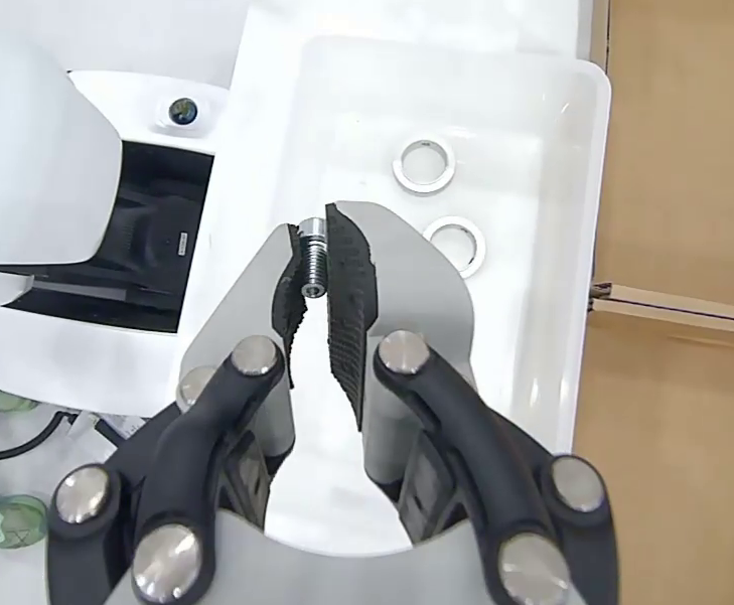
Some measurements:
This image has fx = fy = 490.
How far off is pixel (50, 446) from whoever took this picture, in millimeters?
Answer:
The z-distance from the camera to pixel (50, 446) is 1049 millimeters.
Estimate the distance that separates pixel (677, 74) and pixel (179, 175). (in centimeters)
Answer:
Pixel (179, 175) lies at a distance from pixel (677, 74) of about 71.3 centimeters.
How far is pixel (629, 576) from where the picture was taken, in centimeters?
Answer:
Relative to the camera, pixel (629, 576) sits at a depth of 35.1 centimeters.
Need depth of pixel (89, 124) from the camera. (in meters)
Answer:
The camera sees pixel (89, 124) at a depth of 0.391 meters.
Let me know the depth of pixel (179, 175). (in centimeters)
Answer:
Pixel (179, 175) has a depth from the camera of 79.2 centimeters.
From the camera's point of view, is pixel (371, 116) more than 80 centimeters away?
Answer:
Nope
